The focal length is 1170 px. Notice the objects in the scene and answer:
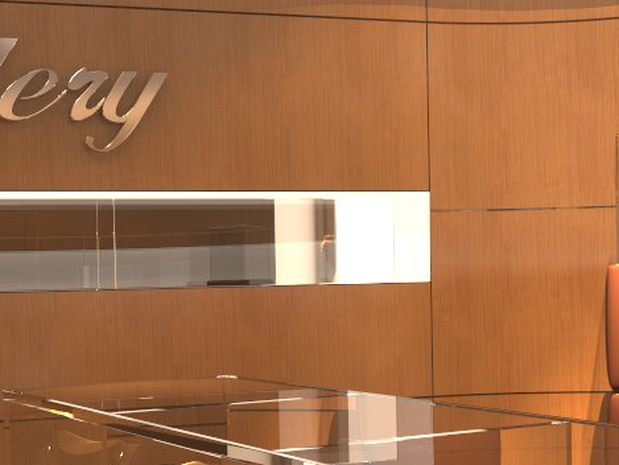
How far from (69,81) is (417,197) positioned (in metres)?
1.61

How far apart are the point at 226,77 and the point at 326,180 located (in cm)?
62

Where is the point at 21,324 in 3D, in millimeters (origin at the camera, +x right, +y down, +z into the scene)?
(-1153, 366, 4625)

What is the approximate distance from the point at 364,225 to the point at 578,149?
1041mm

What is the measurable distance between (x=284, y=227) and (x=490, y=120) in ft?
3.57

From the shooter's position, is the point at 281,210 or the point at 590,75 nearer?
the point at 281,210

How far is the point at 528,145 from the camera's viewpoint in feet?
17.7

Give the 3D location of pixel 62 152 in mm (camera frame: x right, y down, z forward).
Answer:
(-996, -322, 4721)

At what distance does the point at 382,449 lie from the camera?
1.62 metres

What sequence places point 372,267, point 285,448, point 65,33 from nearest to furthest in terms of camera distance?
point 285,448 → point 65,33 → point 372,267

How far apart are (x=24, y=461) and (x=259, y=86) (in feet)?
9.03

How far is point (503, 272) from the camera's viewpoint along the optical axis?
5.36 m

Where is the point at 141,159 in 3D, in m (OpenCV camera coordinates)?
(-0.69, -0.30, 4.84)

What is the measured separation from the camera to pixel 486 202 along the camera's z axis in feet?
17.6

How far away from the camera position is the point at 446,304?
17.4 ft

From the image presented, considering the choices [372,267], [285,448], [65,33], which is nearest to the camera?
[285,448]

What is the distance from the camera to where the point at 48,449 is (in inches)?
95.1

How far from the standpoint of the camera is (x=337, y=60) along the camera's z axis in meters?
5.16

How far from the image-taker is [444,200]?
532 cm

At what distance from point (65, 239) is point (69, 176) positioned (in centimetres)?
26

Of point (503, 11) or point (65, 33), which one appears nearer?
point (65, 33)

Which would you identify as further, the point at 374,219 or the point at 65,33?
the point at 374,219

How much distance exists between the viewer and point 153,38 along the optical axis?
4.88 metres
